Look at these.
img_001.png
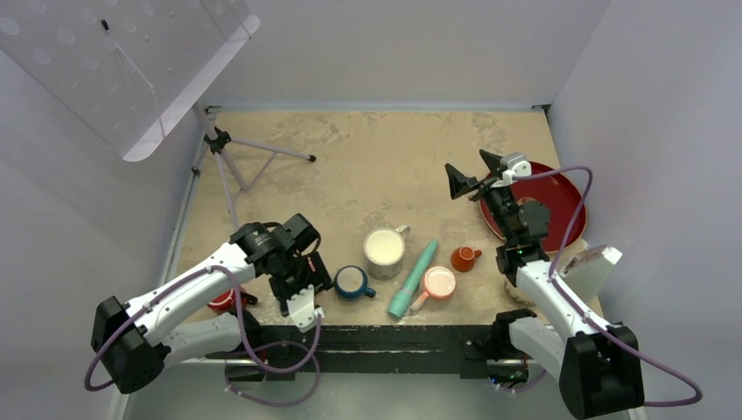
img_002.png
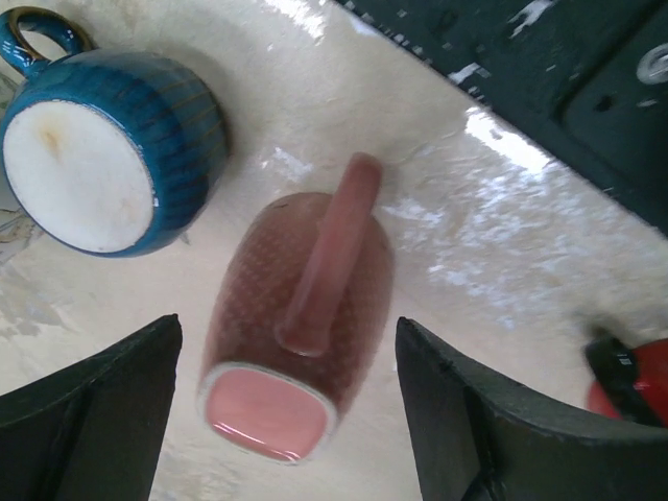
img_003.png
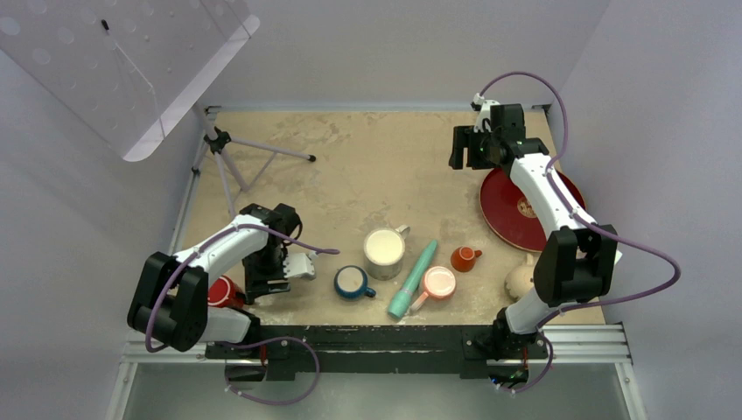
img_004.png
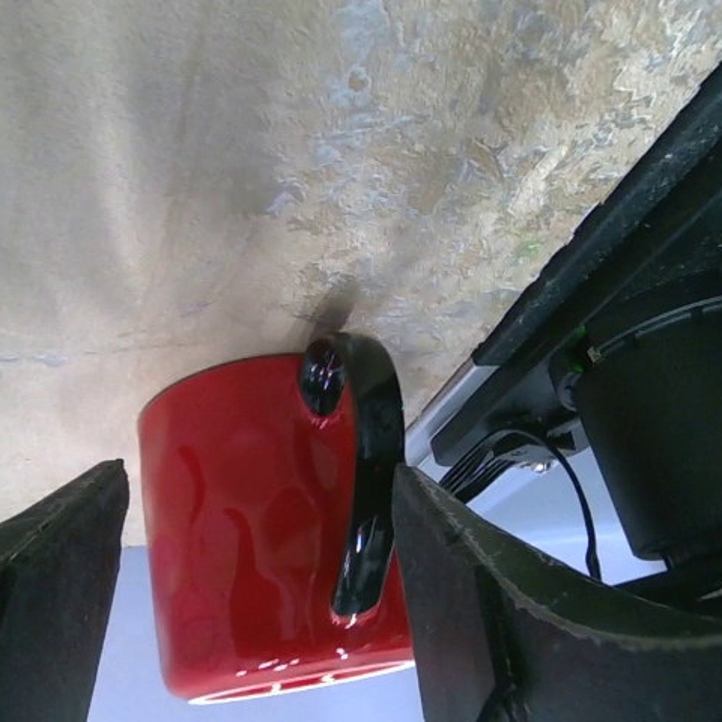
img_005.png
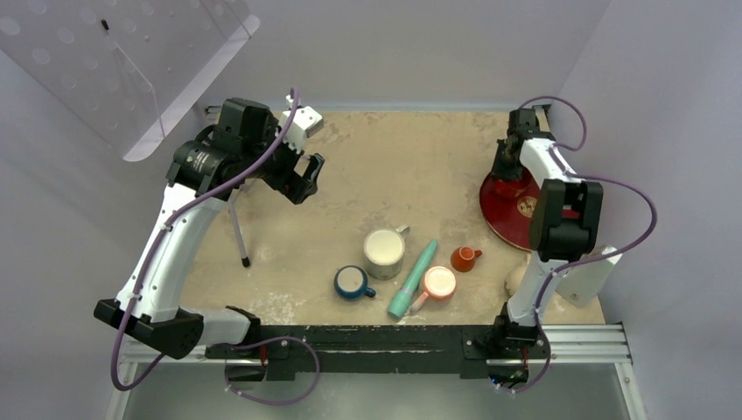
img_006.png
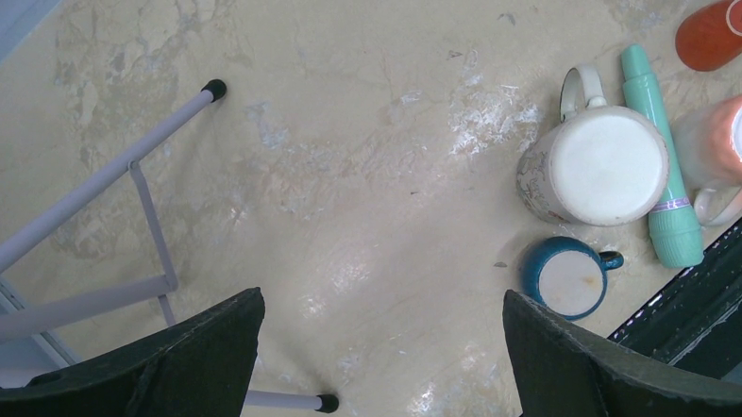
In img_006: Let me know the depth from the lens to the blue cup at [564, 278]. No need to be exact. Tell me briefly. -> Around 38cm.
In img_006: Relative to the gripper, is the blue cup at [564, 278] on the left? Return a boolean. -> false
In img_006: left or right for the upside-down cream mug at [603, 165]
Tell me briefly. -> I'm going with right.
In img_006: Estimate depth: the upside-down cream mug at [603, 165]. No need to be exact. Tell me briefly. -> The upside-down cream mug at [603, 165] sits about 33cm away.
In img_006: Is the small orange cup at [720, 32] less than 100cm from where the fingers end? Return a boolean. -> true
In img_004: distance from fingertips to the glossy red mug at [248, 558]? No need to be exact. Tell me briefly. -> 3cm, roughly.
